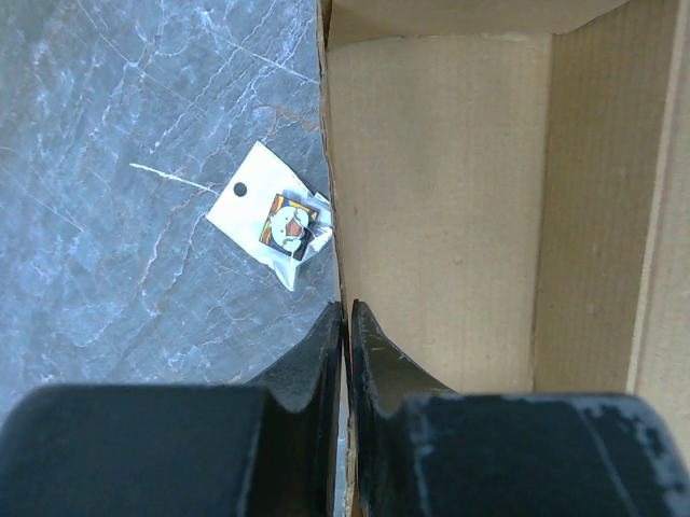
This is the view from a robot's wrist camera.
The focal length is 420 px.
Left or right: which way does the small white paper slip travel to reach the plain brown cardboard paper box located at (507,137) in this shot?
right
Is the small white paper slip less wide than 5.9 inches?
yes
